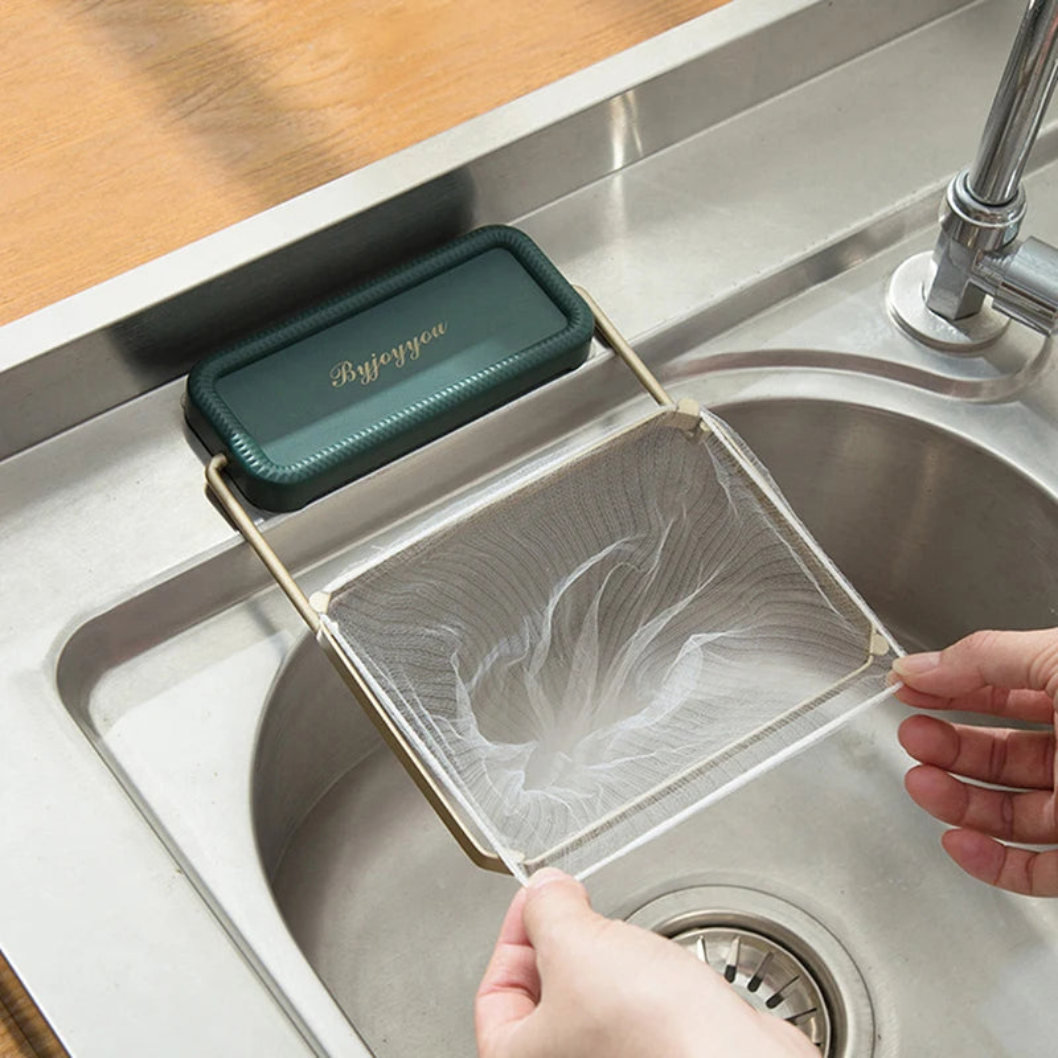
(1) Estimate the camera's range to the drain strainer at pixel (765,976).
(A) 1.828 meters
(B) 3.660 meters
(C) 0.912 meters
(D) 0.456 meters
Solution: (C)
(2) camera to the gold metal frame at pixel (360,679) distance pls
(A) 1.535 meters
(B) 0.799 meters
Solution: (B)
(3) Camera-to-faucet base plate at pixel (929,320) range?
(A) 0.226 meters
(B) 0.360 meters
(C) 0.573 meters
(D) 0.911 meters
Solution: (D)
